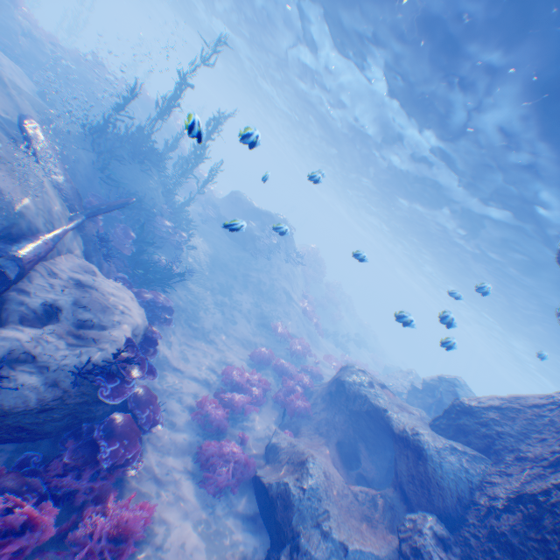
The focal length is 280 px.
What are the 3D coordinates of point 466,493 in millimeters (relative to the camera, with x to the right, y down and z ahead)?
(4209, 4820, 6309)

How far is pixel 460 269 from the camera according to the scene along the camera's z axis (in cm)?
2658

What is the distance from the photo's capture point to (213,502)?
281 inches

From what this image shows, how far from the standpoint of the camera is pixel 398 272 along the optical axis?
62312 millimetres

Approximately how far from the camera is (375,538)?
21.2ft

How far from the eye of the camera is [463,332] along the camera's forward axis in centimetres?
5781

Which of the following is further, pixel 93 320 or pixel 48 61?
pixel 48 61

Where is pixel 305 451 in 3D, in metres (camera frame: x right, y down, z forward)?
(0.78, 5.20, 8.51)

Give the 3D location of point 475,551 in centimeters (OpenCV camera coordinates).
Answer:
(369, 513, 529)

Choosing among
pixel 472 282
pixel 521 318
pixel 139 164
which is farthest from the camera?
pixel 472 282

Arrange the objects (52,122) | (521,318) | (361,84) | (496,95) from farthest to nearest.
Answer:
(521,318), (361,84), (52,122), (496,95)

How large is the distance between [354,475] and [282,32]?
75.9 feet

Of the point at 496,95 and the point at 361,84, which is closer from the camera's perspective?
the point at 496,95

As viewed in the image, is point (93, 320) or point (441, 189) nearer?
point (93, 320)

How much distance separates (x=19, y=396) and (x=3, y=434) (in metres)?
0.88

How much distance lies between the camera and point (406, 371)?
20172mm

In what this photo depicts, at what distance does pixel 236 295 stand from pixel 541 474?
47.6 ft

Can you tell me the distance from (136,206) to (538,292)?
24.0m

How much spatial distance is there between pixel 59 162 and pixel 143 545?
9.45m

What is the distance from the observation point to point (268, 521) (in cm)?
712

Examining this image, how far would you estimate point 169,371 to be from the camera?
33.5ft

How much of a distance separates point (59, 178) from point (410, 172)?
18.9 m

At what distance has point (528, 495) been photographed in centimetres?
498
